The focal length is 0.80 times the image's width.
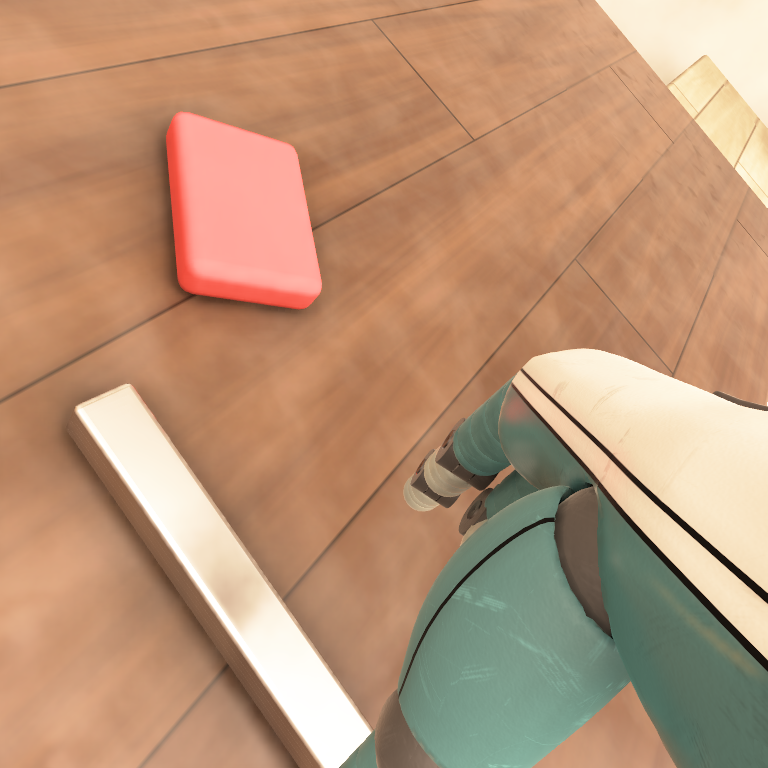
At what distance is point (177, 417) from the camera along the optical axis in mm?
285

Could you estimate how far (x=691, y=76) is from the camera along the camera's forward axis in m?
1.497

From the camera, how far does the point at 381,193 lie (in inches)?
17.50

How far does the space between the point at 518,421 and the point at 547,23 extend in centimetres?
84.5

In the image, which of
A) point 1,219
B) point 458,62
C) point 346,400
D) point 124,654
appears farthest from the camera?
point 458,62

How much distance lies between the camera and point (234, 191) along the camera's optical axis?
1.084ft

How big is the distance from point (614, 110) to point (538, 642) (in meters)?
0.852

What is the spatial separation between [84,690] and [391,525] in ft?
0.511

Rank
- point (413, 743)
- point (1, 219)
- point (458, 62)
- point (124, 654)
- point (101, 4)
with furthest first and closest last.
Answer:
point (458, 62) > point (101, 4) > point (1, 219) > point (124, 654) > point (413, 743)

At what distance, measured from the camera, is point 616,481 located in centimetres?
8.1

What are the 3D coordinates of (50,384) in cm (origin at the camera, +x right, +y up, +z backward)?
(-14.1, 0.0, -26.0)

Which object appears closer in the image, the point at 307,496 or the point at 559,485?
the point at 559,485

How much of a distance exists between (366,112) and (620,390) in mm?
438

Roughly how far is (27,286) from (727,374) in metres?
0.624

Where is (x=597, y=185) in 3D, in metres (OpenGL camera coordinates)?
(0.228, 0.212, -0.659)

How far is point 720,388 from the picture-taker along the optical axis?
1.996 ft

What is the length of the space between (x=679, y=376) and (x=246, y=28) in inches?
18.35

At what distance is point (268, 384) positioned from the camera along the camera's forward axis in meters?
0.320

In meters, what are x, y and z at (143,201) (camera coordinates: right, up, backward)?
(-0.128, 0.097, -0.327)

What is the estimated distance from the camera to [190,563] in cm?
23.7

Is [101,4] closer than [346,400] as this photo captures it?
No

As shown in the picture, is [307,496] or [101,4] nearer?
[307,496]

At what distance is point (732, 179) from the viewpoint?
947 millimetres
